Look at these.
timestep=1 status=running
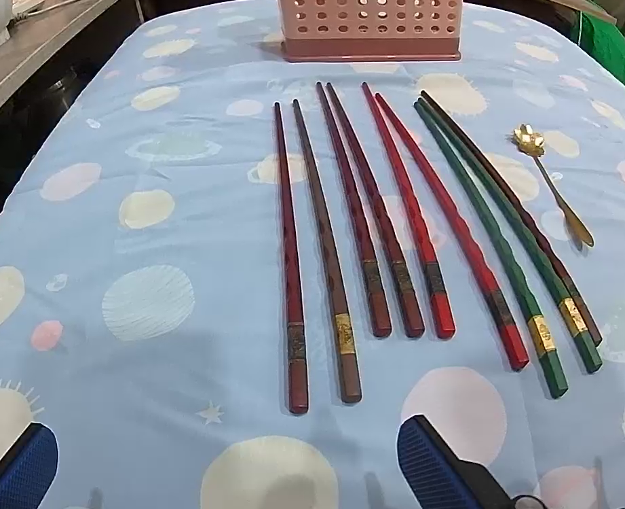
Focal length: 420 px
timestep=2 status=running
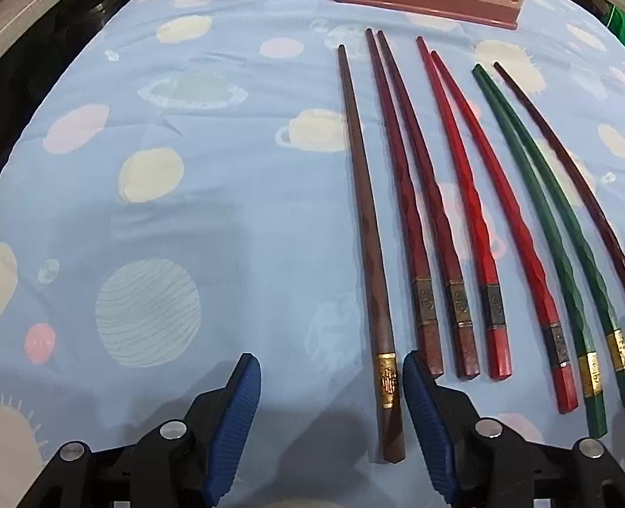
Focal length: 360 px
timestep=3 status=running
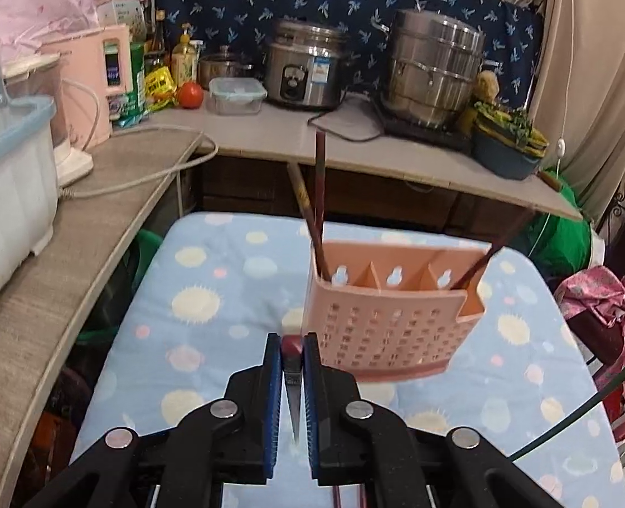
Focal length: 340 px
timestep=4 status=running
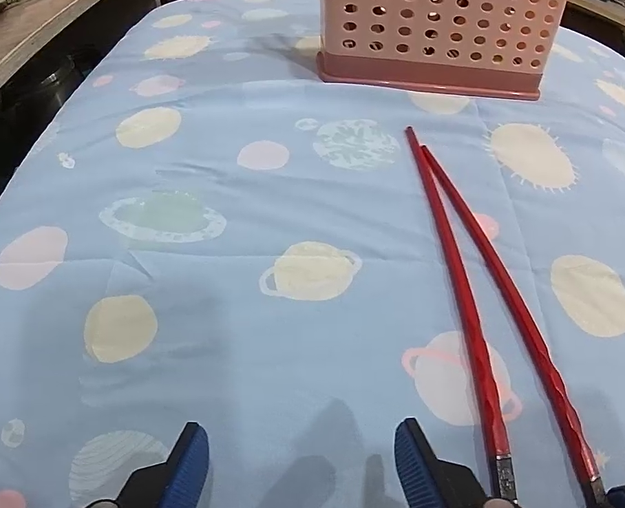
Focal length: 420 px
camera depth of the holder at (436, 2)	246 mm.
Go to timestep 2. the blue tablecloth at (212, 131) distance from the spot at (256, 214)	60 mm.
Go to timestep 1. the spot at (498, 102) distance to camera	326 mm.
